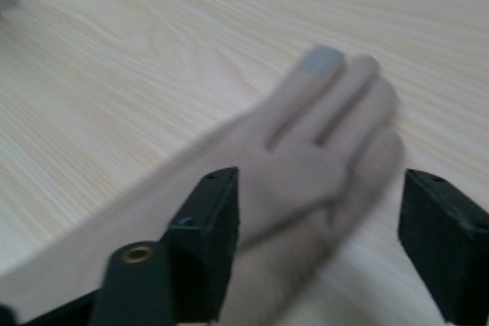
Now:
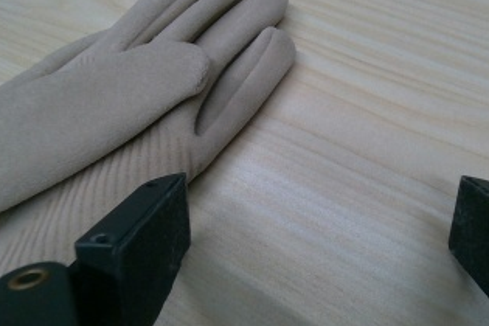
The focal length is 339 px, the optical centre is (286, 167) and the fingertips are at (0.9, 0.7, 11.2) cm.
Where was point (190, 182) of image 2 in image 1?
[321, 258]
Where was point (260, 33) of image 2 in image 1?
[376, 133]
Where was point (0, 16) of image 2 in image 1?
[157, 88]
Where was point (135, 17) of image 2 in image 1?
[275, 111]
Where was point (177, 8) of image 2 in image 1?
[308, 103]
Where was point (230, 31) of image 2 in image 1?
[352, 130]
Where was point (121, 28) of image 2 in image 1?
[264, 119]
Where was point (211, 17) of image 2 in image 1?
[337, 115]
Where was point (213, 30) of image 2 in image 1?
[339, 128]
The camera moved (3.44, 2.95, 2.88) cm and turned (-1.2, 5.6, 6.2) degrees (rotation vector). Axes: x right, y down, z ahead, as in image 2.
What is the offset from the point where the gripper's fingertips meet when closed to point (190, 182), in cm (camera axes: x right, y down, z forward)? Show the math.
Match in image 1: (321, 258)
Lens distortion: small
Corrected for the turn = (321, 258) rotated by (1.2, -5.6, -6.2) degrees = (297, 247)
Disparity in x = 297 − 190 = 107 px
Pixels from centre = 297 − 286 = 11 px
Depth = (focal length × move right − pixels from centre × move ahead) / disparity = (339 × 3.44 − 11 × 2.88) / 107 = (1166.16 − 31.68) / 107 = 1134.48 / 107 = 10.6 cm
Right of the camera = (x − centre x) × depth / focal length = (190 − 286) × 10.6 / 339 = -3.0 cm
Down from the camera = (y − centre y) × depth / focal length = (182 − 167) × 10.6 / 339 = 0.5 cm
Offset = (right, down, depth) − fingertips = (-3.0, 0.5, 10.6) − (0.9, 0.7, 11.2) = (-3.9, -0.2, -0.6) cm
Would closing now pinch that exact spot? maybe
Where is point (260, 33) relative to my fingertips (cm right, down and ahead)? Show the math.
Match in image 1: (376, 133)
Lens distortion: small
Corrected for the turn = (376, 133) rotated by (1.2, -5.6, -6.2) degrees = (337, 119)
Disparity in y = 119 − 33 = 86 px
Pixels from centre = 119 − 167 = -48 px
Depth = (focal length × move down − pixels from centre × move ahead) / disparity = (339 × 2.95 − (-48) × 2.88) / 86 = (1000.05 − (-138.24)) / 86 = 1138.29 / 86 = 13.2 cm
Right of the camera = (x − centre x) × depth / focal length = (260 − 286) × 13.2 / 339 = -1.0 cm
Down from the camera = (y − centre y) × depth / focal length = (33 − 167) × 13.2 / 339 = -5.2 cm
Offset = (right, down, depth) − fingertips = (-1.0, -5.2, 13.2) − (0.9, 0.7, 11.2) = (-1.9, -5.9, 2.0) cm
Would closing now pinch that exact spot? no
